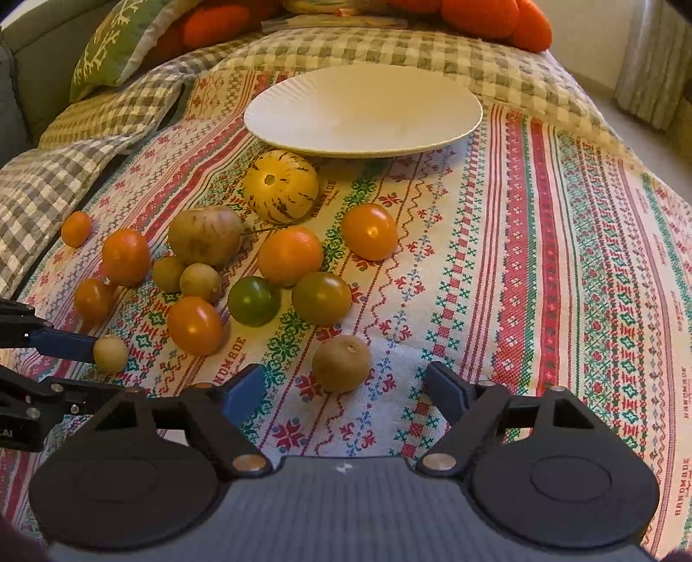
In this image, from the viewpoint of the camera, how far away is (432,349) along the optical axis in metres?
0.16

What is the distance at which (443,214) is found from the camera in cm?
21.4

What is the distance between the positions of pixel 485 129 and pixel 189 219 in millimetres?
285

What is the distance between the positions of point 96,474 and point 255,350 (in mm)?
132

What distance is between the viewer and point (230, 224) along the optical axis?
0.19 meters

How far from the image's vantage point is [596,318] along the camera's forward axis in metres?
0.17

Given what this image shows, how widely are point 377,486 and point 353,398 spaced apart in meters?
0.10

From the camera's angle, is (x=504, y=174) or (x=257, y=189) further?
(x=504, y=174)

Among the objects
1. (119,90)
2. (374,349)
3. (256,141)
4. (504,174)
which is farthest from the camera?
(119,90)

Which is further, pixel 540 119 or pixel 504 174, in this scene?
pixel 540 119

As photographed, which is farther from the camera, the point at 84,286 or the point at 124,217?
the point at 124,217

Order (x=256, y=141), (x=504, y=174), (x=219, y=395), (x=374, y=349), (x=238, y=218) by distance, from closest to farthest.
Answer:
(x=219, y=395)
(x=374, y=349)
(x=238, y=218)
(x=504, y=174)
(x=256, y=141)

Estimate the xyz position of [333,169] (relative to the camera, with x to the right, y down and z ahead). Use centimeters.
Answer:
(-0.8, -10.3, 25.3)

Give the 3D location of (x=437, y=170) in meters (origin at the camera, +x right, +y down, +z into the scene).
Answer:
(0.077, -0.100, 0.241)

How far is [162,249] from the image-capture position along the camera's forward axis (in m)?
0.23

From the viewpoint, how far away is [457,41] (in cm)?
30.2

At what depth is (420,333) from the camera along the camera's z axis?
0.17m

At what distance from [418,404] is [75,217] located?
34.3 centimetres

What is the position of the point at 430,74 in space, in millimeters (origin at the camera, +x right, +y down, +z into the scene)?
(94, -235, 278)

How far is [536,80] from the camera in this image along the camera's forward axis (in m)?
0.26

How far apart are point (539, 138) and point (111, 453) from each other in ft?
1.28

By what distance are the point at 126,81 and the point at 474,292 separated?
62.7 centimetres

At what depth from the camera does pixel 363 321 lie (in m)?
0.18
